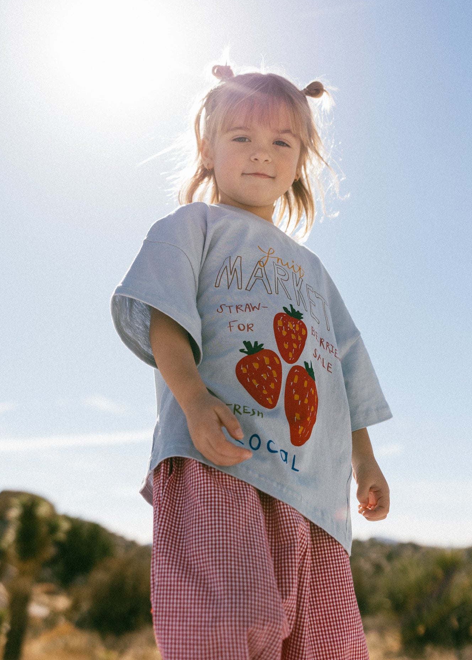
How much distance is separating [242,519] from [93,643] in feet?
55.5

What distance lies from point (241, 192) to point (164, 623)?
120 cm

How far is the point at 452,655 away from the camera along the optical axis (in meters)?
10.6

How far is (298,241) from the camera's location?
1978mm

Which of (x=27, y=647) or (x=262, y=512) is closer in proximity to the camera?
(x=262, y=512)

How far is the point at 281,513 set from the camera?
123 cm

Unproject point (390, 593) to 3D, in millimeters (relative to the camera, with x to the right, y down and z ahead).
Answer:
(3263, 5577, 11940)

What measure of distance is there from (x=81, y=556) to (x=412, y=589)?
11026 millimetres

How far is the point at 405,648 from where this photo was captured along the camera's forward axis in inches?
441

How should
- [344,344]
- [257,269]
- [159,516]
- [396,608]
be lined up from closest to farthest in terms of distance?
[159,516] < [257,269] < [344,344] < [396,608]

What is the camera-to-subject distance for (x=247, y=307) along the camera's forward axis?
1.44 meters

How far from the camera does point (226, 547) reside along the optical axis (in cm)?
109

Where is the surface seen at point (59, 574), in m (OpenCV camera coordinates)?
(-5.70, 7.93, 18.11)

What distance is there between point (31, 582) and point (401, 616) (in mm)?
9084

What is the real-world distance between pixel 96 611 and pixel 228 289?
17206 mm

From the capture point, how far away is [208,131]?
186 centimetres

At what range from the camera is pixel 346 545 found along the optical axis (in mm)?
1415

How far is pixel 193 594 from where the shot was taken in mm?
1059

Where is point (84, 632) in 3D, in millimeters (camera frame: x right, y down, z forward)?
(-4250, 8506, 15717)

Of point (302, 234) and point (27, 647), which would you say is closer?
point (302, 234)

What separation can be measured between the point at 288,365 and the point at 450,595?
39.3ft

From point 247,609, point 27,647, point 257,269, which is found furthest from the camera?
point 27,647

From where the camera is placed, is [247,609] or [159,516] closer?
[247,609]
